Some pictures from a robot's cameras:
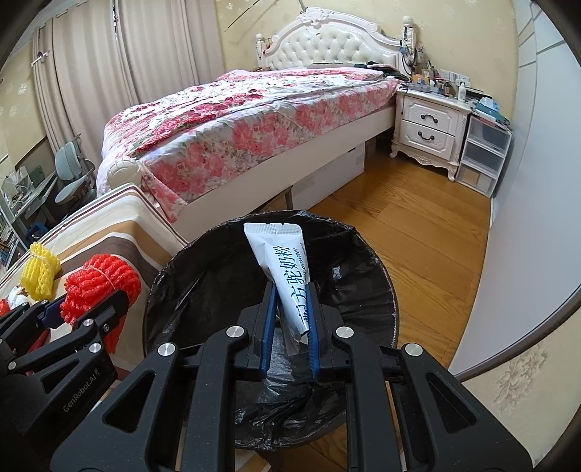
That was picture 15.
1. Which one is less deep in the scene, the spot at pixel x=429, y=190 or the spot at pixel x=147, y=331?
The spot at pixel x=147, y=331 is closer.
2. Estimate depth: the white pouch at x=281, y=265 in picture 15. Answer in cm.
Around 12.1 centimetres.
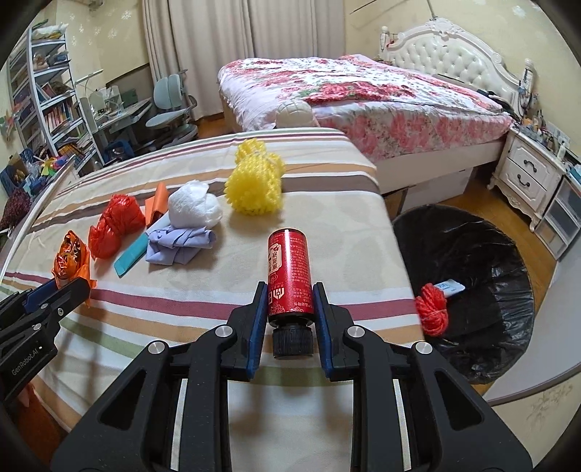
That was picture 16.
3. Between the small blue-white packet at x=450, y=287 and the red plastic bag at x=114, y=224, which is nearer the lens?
The red plastic bag is closer to the camera.
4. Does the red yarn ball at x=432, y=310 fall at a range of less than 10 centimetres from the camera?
No
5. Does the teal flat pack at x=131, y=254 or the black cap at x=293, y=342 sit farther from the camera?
The teal flat pack, it's more distant.
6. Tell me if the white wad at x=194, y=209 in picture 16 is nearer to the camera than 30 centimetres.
Yes
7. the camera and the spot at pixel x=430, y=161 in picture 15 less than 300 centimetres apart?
Yes
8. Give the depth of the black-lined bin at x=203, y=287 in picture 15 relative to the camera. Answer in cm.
28.4 centimetres or so.
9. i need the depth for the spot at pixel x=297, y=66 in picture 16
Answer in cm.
It's about 137.8 centimetres away.
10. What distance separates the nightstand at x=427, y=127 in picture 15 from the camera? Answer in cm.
It's roughly 117.8 centimetres from the lens.
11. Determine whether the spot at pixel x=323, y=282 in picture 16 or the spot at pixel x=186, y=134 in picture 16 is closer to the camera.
The spot at pixel x=323, y=282 in picture 16 sits closer.
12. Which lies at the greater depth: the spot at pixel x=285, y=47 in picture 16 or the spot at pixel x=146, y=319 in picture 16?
the spot at pixel x=285, y=47 in picture 16
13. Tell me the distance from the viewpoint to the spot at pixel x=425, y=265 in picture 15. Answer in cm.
The spot at pixel x=425, y=265 in picture 15 sits about 84.4 centimetres away.
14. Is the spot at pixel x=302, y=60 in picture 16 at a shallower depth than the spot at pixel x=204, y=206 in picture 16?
No
